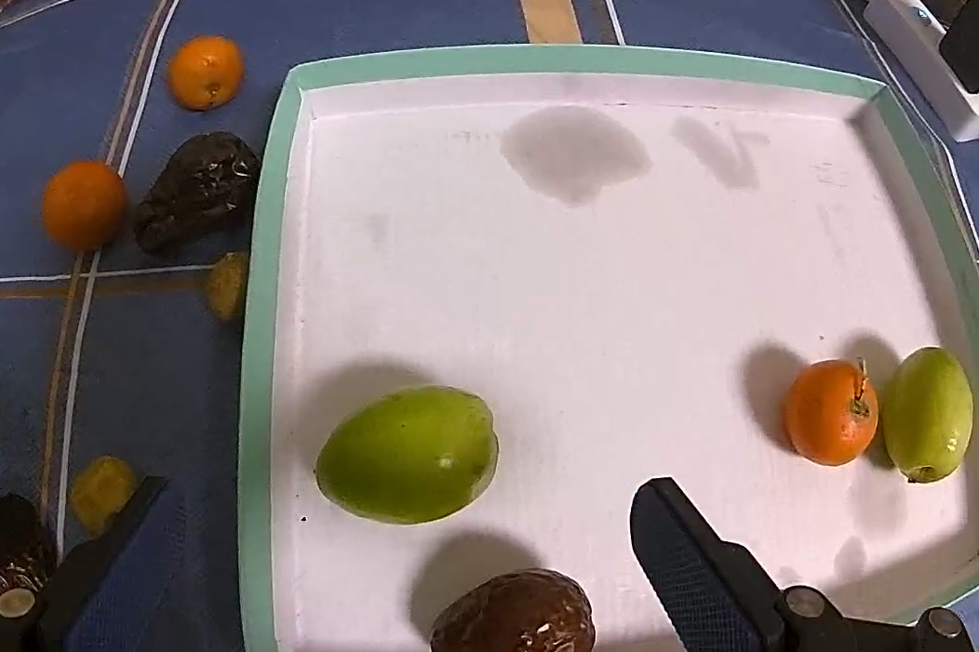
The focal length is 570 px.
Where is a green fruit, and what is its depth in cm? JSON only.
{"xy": [420, 451], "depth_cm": 14.3}
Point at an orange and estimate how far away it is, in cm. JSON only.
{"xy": [828, 401], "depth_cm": 14.2}
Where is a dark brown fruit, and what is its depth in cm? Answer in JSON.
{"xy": [518, 632], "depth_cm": 13.0}
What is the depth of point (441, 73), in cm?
21.3
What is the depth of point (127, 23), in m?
0.278
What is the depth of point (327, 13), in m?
0.258
